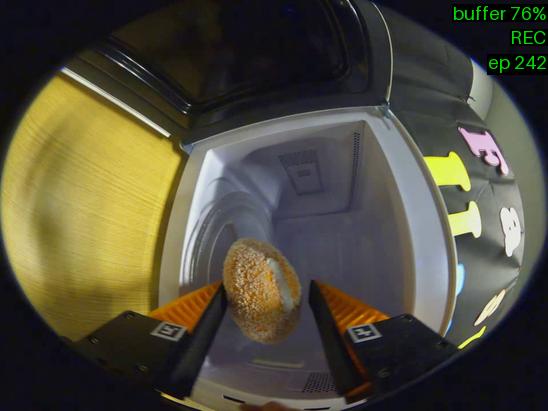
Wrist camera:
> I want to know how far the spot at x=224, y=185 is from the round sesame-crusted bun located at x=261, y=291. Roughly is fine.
13 centimeters.
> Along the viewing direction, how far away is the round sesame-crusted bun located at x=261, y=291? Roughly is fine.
11 centimeters.
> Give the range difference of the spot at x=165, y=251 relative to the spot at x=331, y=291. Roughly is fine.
2 centimeters.
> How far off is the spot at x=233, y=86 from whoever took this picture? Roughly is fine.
13 centimeters.
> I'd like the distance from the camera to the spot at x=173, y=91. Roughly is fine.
12 centimeters.
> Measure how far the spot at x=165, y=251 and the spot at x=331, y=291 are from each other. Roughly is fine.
14 centimeters.
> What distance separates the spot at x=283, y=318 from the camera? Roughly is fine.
10 centimeters.
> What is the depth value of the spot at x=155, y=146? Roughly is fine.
16 centimeters.
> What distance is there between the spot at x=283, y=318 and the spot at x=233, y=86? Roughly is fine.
21 centimeters.
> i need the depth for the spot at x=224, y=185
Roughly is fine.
20 centimeters.
